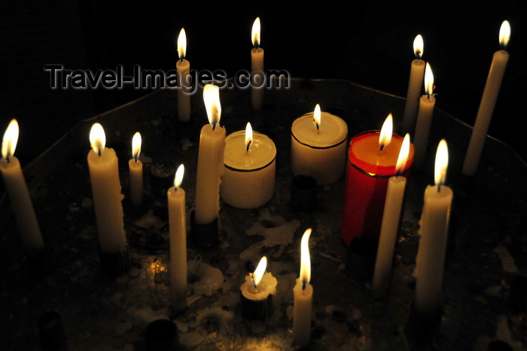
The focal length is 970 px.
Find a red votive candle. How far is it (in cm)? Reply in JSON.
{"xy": [369, 184], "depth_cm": 74.6}
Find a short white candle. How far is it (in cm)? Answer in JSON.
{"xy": [434, 237], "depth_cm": 65.9}
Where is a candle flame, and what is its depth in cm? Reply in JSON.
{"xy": [305, 258], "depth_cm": 66.7}
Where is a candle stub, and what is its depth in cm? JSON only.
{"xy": [248, 170], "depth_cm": 80.2}
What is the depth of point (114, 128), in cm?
87.8
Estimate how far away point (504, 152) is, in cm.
82.4
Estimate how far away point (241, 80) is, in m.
0.936
